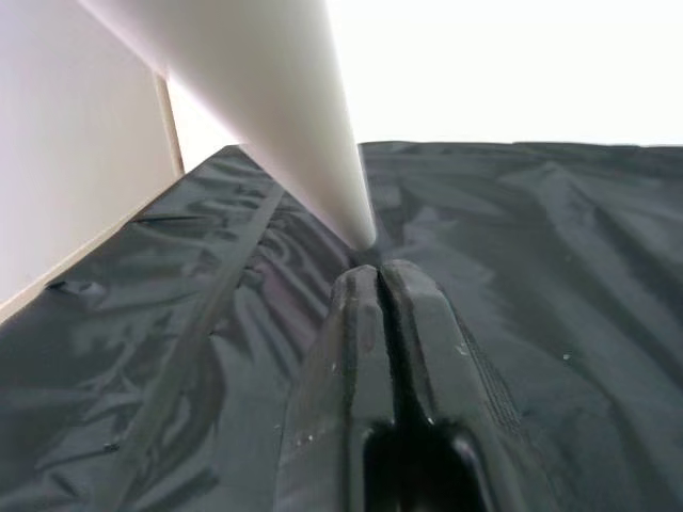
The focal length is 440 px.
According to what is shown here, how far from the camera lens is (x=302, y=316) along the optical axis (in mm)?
228

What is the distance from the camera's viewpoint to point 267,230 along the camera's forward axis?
30.7cm

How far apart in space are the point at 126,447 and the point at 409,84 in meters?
0.536

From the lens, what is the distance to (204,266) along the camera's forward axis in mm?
271

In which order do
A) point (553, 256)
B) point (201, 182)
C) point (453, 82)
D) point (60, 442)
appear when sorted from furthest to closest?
point (453, 82)
point (201, 182)
point (553, 256)
point (60, 442)

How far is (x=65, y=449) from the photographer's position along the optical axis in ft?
0.553

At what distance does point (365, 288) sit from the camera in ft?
0.266

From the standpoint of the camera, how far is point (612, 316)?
0.714 ft

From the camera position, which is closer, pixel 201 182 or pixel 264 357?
pixel 264 357

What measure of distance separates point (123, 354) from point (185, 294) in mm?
48

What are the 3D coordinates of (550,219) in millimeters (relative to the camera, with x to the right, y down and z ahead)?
(141, -25, 301)

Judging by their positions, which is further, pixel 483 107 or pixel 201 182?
pixel 483 107

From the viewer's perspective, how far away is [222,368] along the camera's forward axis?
200 mm

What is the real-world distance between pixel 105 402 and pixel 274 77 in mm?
162

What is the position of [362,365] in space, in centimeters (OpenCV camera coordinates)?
(0.2, 1.6, 6.2)

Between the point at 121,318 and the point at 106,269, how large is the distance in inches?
2.19

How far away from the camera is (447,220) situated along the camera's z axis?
1.015ft
